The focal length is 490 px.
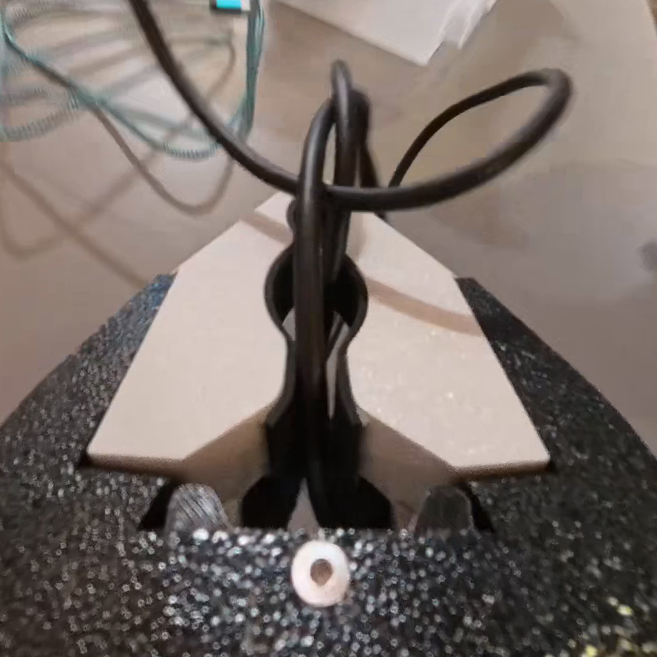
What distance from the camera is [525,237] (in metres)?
0.272

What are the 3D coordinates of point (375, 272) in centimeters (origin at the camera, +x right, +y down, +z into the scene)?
(1.0, -1.3, 9.7)

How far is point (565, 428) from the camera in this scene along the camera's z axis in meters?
0.073

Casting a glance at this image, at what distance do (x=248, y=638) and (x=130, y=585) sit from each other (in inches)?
0.51

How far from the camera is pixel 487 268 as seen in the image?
0.852 ft

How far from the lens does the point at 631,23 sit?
1.227 ft

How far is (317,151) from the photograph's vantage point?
103 millimetres

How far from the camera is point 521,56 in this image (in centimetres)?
33.7

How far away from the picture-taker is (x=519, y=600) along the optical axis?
0.055m

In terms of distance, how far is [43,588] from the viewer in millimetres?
54

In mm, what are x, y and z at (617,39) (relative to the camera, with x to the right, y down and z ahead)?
(236, -237, 363)

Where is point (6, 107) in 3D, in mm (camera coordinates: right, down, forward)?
(-181, -126, 251)

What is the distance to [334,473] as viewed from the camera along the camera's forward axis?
0.313 feet

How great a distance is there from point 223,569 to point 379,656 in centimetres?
1.7
